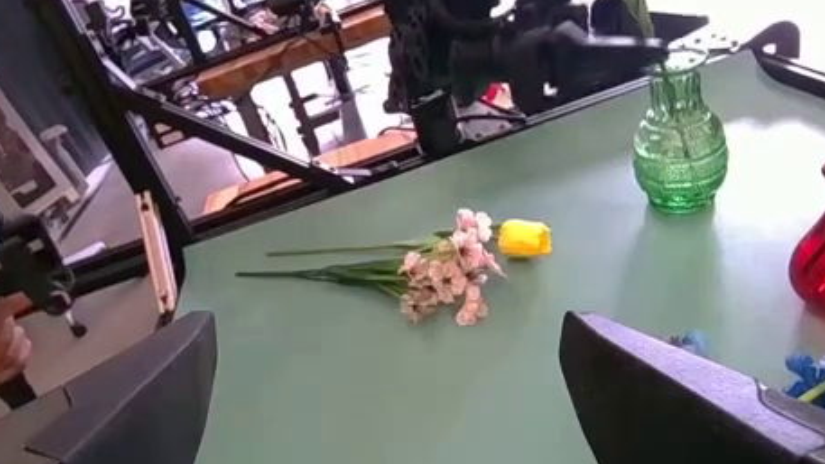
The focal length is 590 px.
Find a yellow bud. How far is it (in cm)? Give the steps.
Pixel: (524, 235)
Edges: (499, 239), (549, 239)
Span in the image = 549 − 499 = 50 px
Real span ≈ 4.3 cm
Distance from the camera = focal length × real span ÷ span in the image = 590 × 4.3 ÷ 50 = 50.7 cm
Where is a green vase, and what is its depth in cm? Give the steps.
Pixel: (681, 141)
Edges: (680, 51), (680, 213)
Span in the image = 213 − 51 = 162 px
Real span ≈ 13.6 cm
Distance from the camera = focal length × real span ÷ span in the image = 590 × 13.6 ÷ 162 = 49.5 cm
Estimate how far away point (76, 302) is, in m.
0.794
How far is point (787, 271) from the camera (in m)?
0.424
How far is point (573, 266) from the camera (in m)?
0.507
